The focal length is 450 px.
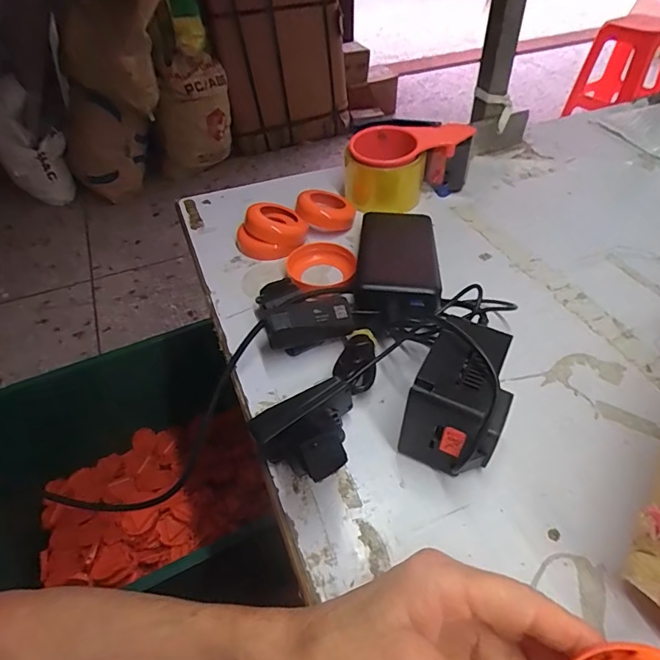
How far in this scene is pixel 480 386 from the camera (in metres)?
0.262

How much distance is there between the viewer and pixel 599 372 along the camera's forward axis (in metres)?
0.360

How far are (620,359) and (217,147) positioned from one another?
7.700 feet

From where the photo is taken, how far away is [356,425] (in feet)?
1.075

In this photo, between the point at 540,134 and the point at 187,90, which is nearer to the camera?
the point at 540,134

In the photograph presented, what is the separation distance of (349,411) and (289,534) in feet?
0.307

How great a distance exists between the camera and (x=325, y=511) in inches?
11.29

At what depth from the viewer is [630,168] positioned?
58.3 cm

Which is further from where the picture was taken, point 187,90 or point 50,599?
point 187,90

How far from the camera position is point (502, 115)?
590 millimetres

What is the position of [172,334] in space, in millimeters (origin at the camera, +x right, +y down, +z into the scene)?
(-349, 9, 999)

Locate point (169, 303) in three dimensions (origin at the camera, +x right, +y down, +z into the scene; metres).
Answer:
(-0.576, -0.096, 1.619)

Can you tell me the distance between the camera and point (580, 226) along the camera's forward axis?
497 millimetres

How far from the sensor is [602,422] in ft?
1.080

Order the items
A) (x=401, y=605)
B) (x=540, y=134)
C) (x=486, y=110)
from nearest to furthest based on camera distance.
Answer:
1. (x=401, y=605)
2. (x=486, y=110)
3. (x=540, y=134)

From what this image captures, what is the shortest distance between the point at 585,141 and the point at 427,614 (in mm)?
677

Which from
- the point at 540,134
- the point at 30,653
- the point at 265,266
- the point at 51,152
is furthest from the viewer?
the point at 51,152

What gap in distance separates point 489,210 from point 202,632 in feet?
1.612

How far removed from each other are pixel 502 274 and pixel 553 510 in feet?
0.776

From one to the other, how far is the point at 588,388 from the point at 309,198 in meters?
0.328

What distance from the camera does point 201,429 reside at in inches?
43.58

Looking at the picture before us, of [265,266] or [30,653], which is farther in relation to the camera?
[265,266]

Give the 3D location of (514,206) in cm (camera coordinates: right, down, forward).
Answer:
(21.9, -14.6, 53.4)
